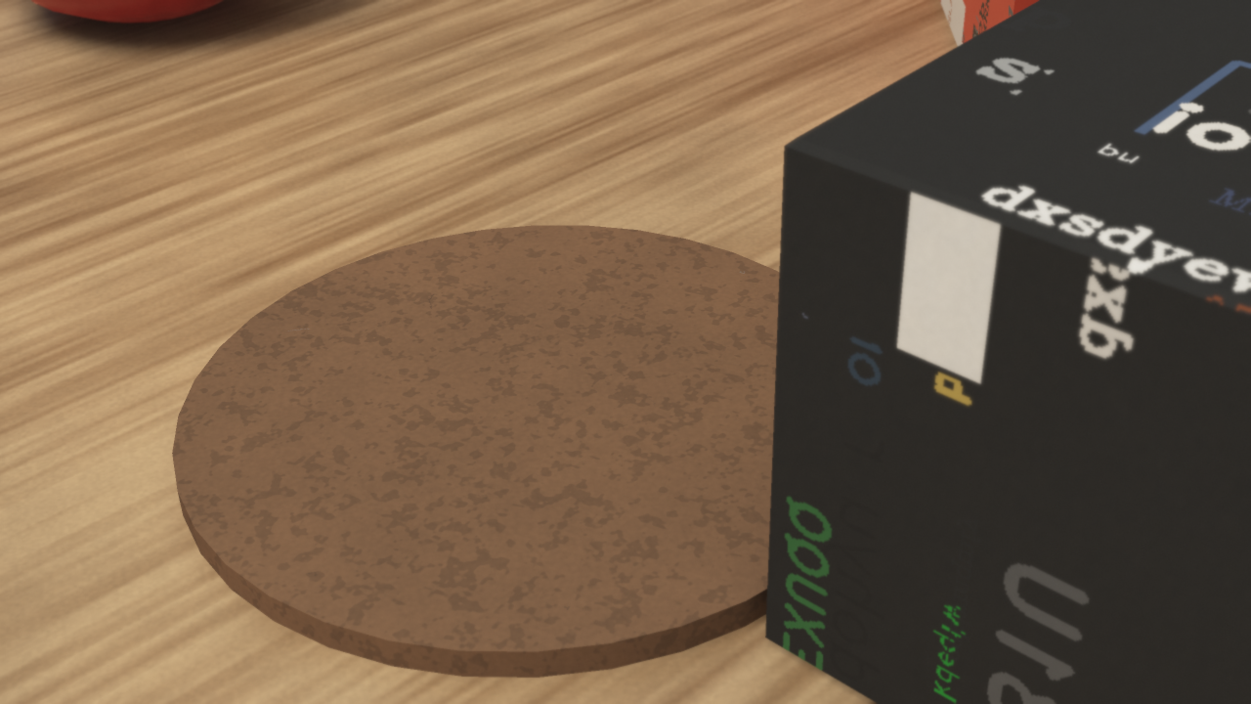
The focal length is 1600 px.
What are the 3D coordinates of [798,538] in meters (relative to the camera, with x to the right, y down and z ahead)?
(0.018, 0.020, 0.171)

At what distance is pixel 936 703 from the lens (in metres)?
0.17

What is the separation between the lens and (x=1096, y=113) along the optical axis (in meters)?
0.15

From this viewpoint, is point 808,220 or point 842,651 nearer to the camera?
point 808,220

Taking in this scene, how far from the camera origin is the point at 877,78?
1.018 feet

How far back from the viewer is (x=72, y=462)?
214 millimetres

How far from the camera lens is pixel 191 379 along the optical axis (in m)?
0.23

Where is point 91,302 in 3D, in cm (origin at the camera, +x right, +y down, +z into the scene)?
(-8.3, -0.8, 24.8)

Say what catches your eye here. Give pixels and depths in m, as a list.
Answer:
- coaster (496, 452): 0.207 m

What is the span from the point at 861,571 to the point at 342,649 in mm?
61

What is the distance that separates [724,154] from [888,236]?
143 mm

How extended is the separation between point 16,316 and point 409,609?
9.9 centimetres

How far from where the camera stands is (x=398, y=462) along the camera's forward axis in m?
0.21

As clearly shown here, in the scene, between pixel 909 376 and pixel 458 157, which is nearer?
pixel 909 376

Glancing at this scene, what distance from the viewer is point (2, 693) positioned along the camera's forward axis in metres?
0.18

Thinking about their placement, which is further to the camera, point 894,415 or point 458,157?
point 458,157

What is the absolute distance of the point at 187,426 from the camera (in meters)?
0.21

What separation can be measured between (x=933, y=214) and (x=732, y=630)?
0.213 feet
